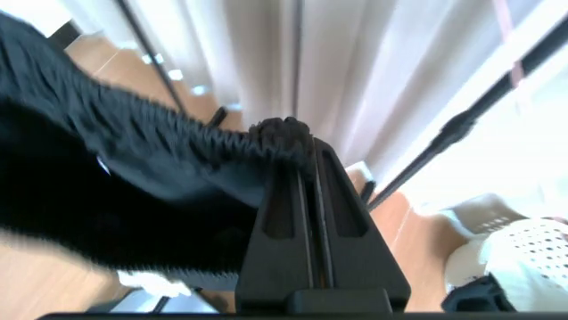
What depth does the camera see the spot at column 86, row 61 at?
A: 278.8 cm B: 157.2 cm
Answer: B: 157.2 cm
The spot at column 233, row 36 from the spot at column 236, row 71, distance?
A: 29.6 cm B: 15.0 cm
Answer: B: 15.0 cm
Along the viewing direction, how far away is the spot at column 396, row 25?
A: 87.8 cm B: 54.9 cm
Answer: B: 54.9 cm
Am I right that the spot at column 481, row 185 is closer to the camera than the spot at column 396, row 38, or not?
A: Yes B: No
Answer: B: No
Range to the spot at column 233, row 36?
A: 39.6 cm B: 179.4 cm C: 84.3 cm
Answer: C: 84.3 cm
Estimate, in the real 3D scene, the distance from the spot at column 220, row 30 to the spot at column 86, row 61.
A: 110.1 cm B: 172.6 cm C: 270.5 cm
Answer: A: 110.1 cm
